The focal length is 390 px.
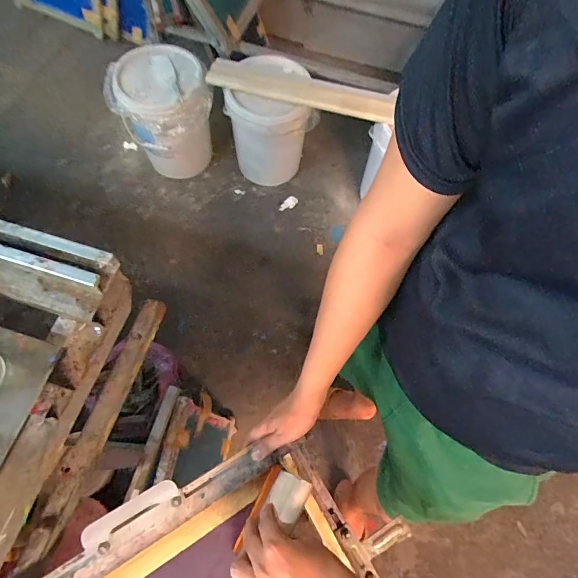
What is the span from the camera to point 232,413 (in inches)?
44.95

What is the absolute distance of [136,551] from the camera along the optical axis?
1.594 feet

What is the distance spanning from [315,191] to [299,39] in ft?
2.690

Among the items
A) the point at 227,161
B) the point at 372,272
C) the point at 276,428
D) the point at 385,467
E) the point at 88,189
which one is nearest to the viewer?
the point at 372,272

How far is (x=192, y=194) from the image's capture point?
1.436 meters

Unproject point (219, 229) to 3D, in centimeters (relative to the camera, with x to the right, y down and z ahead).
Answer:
(-25.7, -22.0, 143.9)

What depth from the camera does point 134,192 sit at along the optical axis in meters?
1.412

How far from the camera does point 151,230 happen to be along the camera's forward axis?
135.4cm

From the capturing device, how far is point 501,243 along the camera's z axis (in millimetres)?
276

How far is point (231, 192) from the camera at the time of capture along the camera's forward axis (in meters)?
1.506

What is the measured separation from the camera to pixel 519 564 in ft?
3.551

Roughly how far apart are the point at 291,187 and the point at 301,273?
378 millimetres

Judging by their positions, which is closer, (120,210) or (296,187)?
(120,210)

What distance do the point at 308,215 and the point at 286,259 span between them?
0.206 m

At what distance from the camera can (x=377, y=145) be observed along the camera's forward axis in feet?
4.284

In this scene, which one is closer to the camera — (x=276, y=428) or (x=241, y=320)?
(x=276, y=428)

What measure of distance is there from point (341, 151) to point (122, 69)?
2.692ft

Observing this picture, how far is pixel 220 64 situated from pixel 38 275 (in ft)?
3.338

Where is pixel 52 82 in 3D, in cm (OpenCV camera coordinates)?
(-77.1, -67.4, 126.4)

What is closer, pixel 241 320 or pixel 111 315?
pixel 111 315

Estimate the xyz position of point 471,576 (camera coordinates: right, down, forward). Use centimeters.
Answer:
(50.2, 78.9, 106.2)

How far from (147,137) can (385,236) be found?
1.192 metres

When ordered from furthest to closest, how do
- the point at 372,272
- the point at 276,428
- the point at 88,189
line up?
the point at 88,189
the point at 276,428
the point at 372,272
